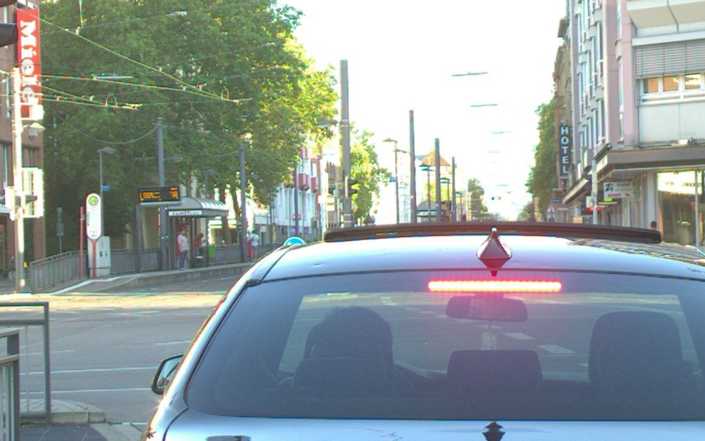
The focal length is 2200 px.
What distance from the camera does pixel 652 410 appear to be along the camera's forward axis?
13.2ft

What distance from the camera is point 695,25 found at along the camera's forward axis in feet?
198

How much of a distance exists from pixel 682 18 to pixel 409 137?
713 inches

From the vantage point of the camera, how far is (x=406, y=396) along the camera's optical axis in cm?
405

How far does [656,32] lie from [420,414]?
5819cm

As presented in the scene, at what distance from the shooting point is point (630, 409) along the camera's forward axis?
3.95 meters

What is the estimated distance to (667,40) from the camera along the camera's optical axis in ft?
200

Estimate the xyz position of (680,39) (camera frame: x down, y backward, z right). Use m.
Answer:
(-4.93, -60.40, 9.03)

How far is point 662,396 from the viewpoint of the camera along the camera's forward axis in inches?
181

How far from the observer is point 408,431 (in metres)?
4.01

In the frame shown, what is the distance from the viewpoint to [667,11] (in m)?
60.7

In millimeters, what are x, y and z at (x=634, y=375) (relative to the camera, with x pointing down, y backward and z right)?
(283, -4040, 519)

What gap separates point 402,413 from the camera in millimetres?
4040

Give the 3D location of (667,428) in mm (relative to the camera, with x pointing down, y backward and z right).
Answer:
(419, -4457, 640)
